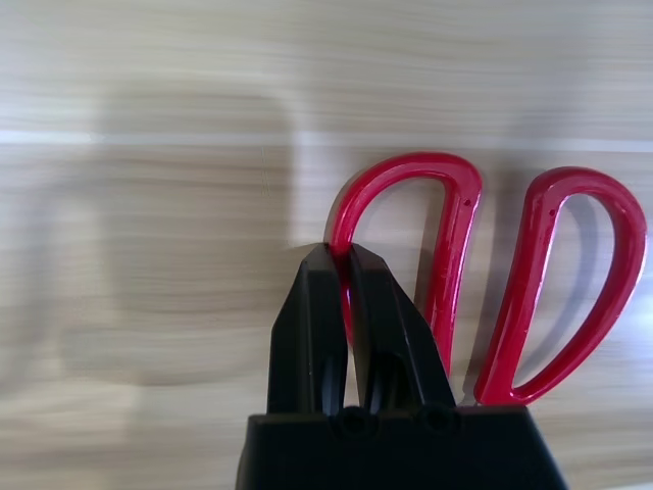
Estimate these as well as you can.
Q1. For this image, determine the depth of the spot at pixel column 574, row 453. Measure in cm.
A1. 18.6 cm

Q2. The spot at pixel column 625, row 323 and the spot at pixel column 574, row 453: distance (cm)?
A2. 6.8 cm

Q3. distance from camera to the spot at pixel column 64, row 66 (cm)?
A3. 12.0 cm

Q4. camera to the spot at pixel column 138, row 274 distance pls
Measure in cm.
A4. 13.9 cm

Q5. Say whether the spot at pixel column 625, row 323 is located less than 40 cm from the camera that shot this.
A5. yep

